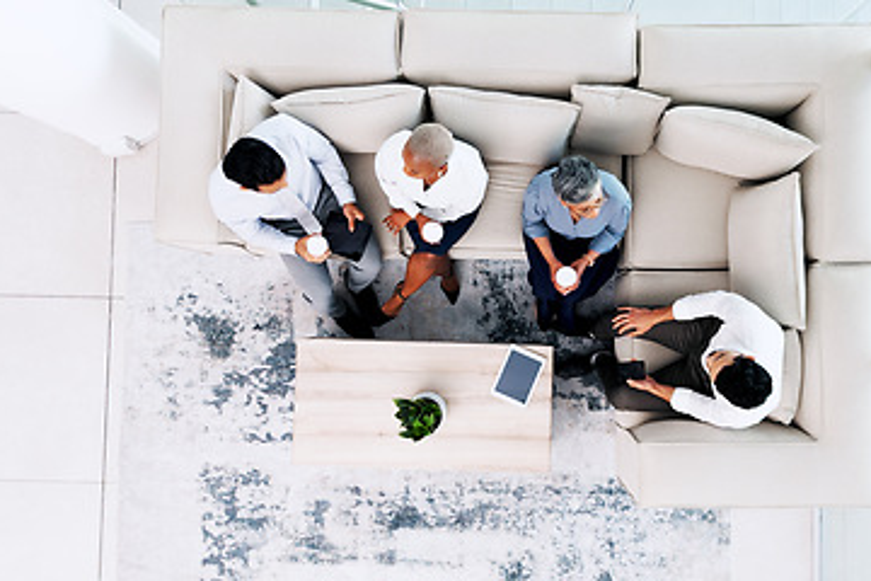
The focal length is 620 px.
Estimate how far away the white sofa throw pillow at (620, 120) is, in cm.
222.7
